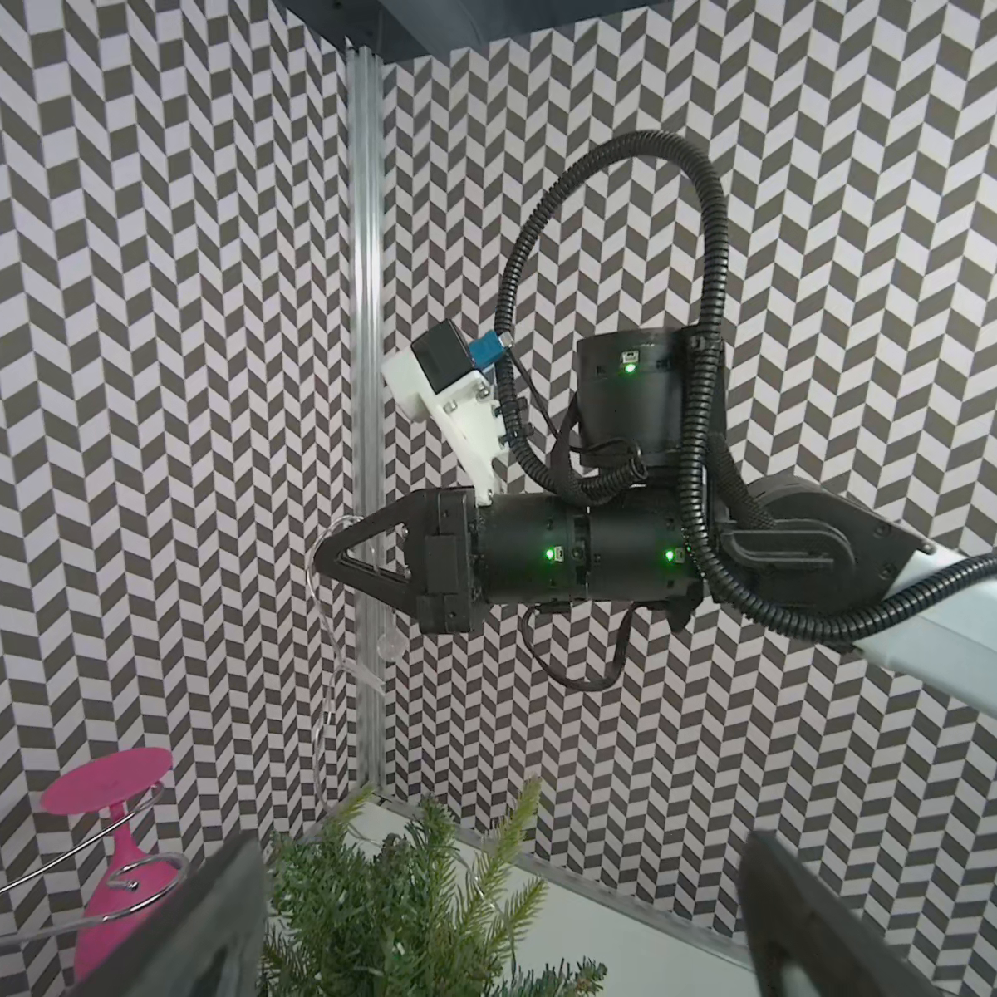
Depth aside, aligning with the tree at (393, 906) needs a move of 2 cm left and 19 cm down.
